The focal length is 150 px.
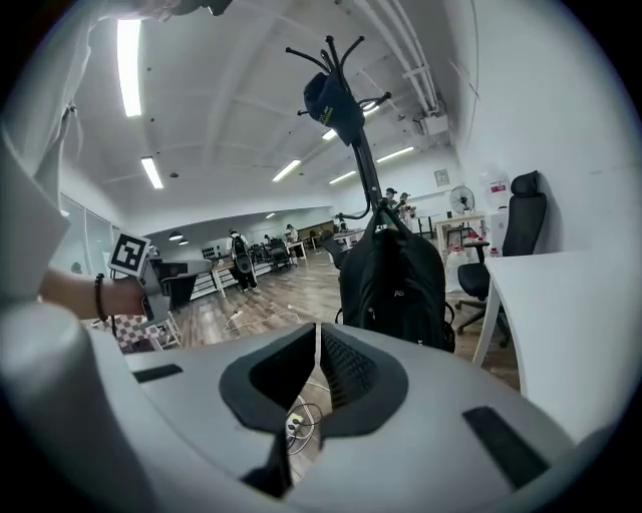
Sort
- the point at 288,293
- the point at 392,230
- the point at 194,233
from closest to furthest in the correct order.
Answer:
the point at 392,230, the point at 288,293, the point at 194,233

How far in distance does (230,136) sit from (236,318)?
3919 mm

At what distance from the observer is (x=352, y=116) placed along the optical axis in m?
0.333

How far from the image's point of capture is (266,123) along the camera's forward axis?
269.0 centimetres

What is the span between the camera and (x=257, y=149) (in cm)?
355.8

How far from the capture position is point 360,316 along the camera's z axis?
33.4 centimetres

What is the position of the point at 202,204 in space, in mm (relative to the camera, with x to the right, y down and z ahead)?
(-3665, -1471, 3888)

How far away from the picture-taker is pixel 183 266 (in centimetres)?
21.5

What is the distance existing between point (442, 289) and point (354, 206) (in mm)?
5524

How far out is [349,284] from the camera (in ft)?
1.287

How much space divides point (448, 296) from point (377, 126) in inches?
167.13

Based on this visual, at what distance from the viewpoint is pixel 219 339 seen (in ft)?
5.396

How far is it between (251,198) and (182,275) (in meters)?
5.271

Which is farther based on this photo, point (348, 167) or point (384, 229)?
point (348, 167)

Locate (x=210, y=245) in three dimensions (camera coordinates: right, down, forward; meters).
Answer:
(-3.887, -0.223, 4.659)

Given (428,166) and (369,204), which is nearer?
(369,204)

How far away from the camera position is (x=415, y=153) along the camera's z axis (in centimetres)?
415.1

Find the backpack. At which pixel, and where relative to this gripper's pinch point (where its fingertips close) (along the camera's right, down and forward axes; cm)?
(395, 286), offset (20.1, 3.4, 25.6)
